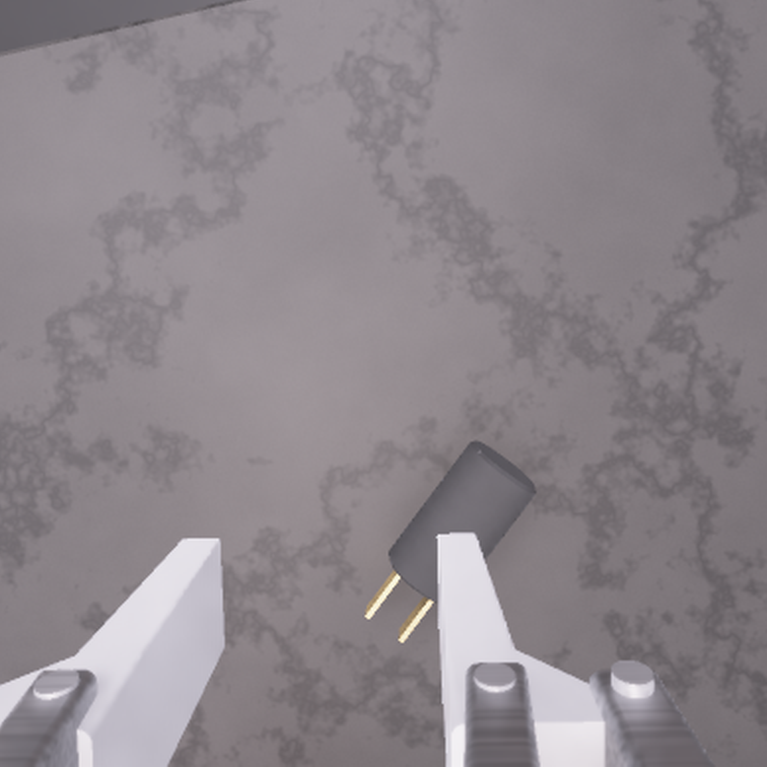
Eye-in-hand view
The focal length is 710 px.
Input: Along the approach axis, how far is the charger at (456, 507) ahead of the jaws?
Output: 83 millimetres.
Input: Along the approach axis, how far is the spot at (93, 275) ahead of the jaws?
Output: 103 millimetres.
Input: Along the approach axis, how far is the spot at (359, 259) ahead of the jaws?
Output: 103 millimetres.
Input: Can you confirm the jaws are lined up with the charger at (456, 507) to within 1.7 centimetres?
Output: Nope.
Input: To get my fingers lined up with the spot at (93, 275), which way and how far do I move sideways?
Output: Left: 88 millimetres.
